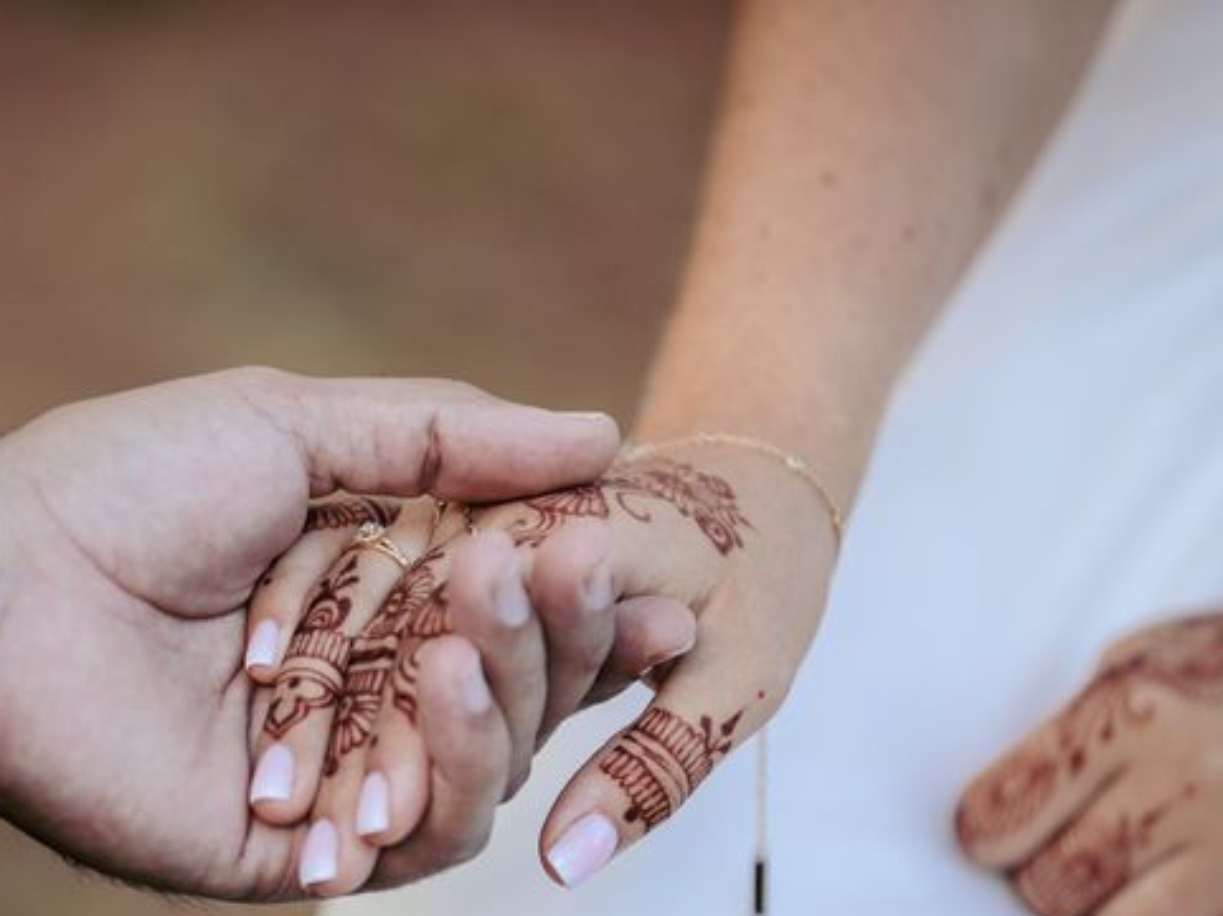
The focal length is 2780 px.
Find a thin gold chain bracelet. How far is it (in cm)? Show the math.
Position in the image: (765, 452)
Endpoints: (643, 445), (843, 513)
Apparent size = √((843 - 643)² + (513 - 445)²) = 211 px
Physical size ≈ 4.2 cm
Distance = focal length · physical size / apparent size = 2780 · 4.2 / 211 = 55.3 cm
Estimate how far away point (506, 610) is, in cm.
45.5
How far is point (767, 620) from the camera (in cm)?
51.4
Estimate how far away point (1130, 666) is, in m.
0.536
